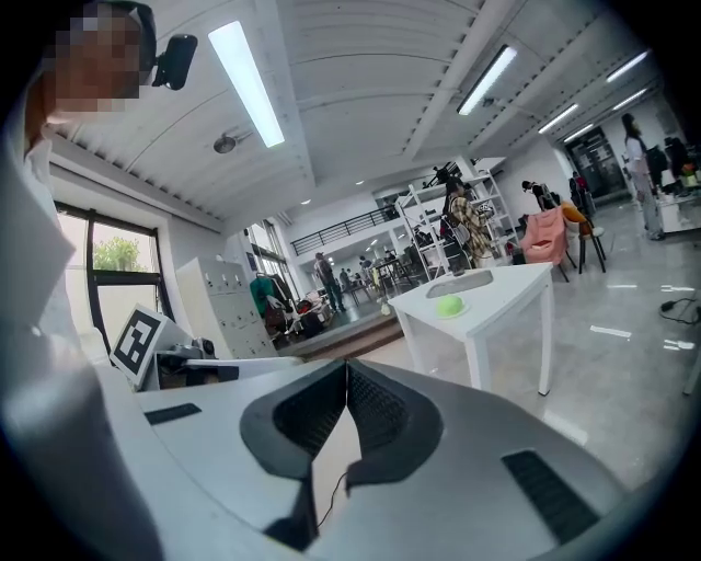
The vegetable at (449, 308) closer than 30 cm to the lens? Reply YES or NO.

NO

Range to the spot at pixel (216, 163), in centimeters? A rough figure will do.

About 145 cm

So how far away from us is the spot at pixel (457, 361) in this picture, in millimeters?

About 1229 mm

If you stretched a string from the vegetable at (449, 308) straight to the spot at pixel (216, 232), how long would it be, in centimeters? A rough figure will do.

About 351 cm

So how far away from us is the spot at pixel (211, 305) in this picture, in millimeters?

About 1429 mm

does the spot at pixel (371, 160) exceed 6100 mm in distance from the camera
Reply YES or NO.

NO

